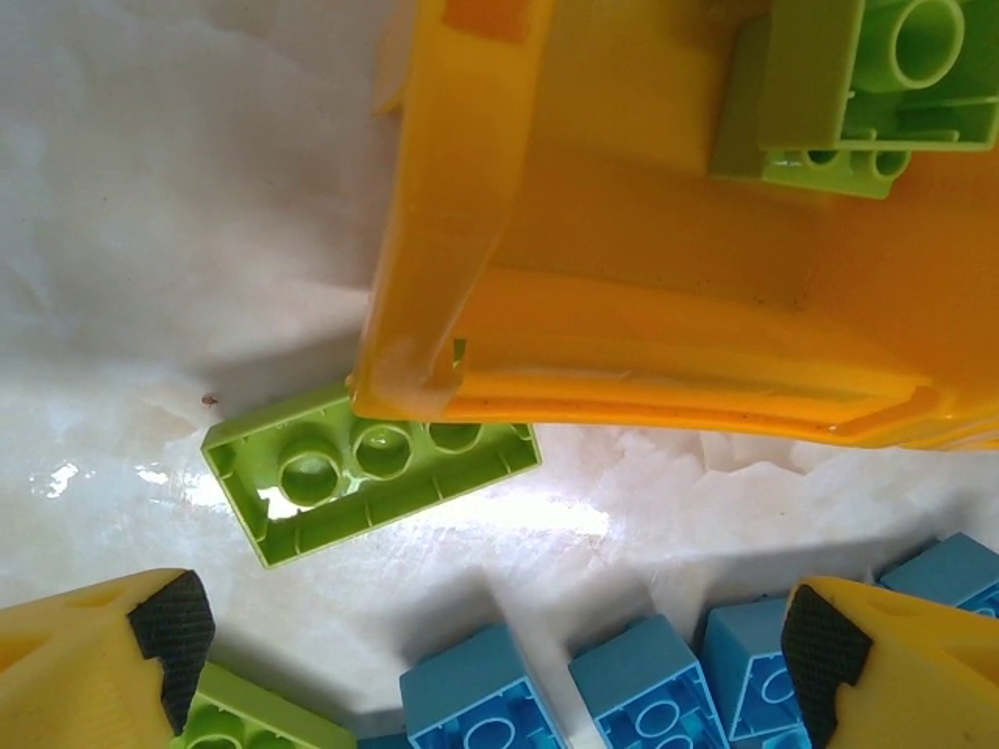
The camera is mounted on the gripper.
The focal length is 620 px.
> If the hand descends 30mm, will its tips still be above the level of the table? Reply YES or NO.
YES.
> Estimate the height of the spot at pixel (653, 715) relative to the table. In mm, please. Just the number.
18
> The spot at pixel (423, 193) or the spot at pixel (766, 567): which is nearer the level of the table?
spot at pixel (766, 567)
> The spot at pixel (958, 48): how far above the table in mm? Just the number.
44
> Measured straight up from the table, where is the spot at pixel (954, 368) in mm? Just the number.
46
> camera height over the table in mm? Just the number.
129
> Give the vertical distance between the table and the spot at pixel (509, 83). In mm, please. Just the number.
78
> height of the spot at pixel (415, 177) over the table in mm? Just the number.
76
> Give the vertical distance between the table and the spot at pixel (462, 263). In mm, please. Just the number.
70
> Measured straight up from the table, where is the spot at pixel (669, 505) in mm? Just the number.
0
